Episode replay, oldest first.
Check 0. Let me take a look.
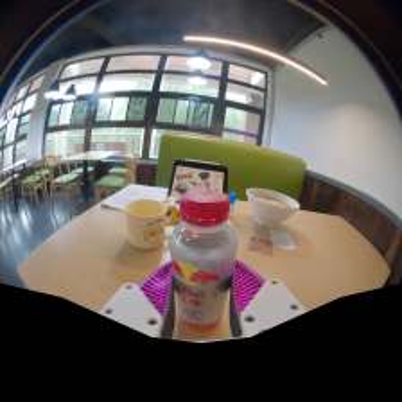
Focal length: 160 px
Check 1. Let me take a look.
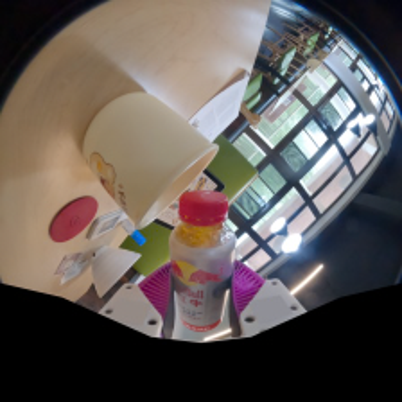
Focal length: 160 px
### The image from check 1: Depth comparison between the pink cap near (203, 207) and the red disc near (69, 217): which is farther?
The red disc is more distant.

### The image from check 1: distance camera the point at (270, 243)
Looks like 293.3 cm.

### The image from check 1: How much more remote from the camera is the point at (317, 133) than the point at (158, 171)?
About 215.9 cm further away.

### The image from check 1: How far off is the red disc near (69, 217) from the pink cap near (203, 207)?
It's about 17.0 cm.

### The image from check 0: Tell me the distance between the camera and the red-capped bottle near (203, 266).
Roughly 9.4 cm from the viewpoint.

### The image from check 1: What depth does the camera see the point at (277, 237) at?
Around 288.4 cm.

